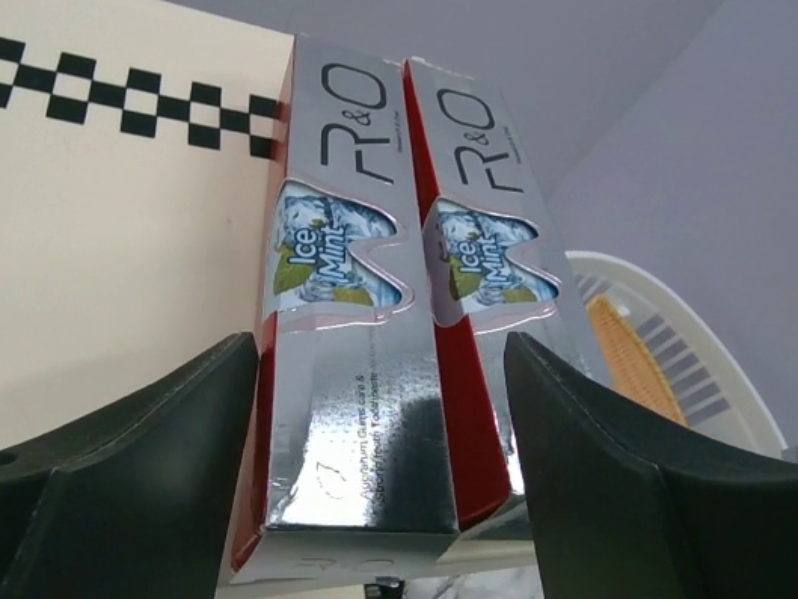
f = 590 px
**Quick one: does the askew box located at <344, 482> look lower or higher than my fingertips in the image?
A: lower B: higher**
A: lower

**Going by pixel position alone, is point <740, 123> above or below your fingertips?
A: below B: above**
B: above

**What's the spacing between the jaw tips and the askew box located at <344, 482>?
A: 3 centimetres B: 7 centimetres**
A: 3 centimetres

